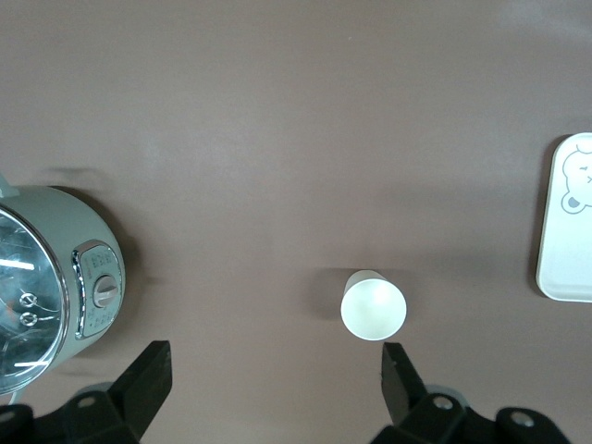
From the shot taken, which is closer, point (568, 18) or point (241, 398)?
point (568, 18)

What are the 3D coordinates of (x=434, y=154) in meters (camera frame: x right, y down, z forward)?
(0.180, -0.095, 0.477)

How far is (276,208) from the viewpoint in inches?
19.78

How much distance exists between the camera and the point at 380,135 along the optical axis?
0.478 metres

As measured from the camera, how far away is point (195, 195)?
0.508m

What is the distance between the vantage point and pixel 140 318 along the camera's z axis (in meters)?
0.542

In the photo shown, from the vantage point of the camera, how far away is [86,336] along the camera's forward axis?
1.447ft

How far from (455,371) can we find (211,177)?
44.8 centimetres

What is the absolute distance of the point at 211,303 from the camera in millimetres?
530

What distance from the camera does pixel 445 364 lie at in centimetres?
51.6

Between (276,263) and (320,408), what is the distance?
9.21 inches

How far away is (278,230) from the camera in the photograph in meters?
0.507

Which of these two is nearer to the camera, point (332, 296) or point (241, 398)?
point (332, 296)

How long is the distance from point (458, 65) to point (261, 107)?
0.860ft

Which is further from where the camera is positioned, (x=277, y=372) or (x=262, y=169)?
(x=277, y=372)

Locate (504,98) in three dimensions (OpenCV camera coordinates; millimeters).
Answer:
(266, -165, 461)

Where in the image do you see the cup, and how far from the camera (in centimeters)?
(373, 305), 42.3 centimeters

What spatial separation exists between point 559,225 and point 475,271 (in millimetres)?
122
